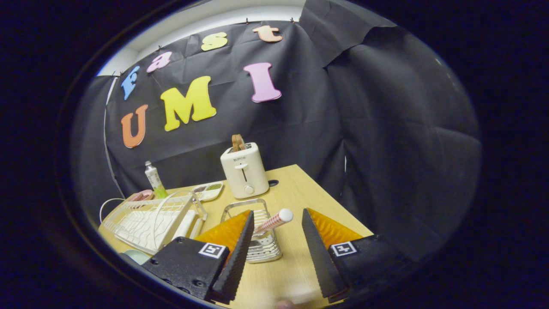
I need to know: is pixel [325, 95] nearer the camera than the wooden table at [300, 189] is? Nope.
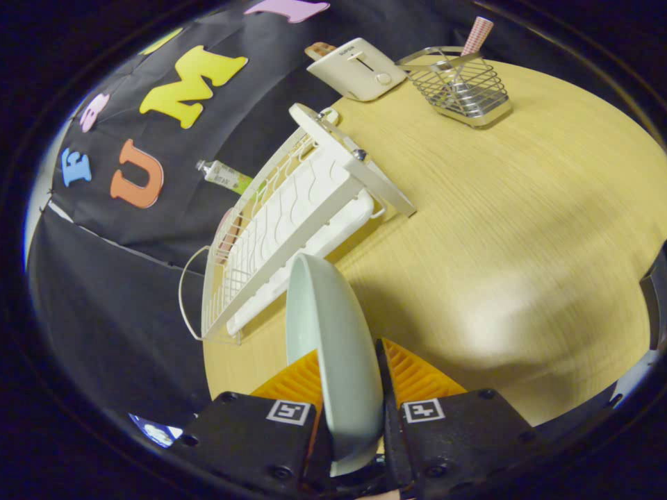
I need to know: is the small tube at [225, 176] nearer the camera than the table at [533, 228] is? Nope.
